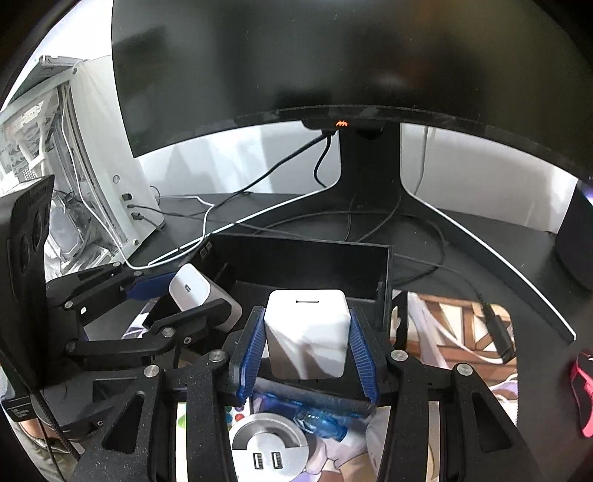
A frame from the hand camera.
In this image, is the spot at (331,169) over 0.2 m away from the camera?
yes
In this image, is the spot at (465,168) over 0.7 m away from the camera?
no
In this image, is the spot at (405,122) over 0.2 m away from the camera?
no
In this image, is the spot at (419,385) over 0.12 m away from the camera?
no
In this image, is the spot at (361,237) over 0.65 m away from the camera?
no
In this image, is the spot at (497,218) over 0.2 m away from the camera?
yes
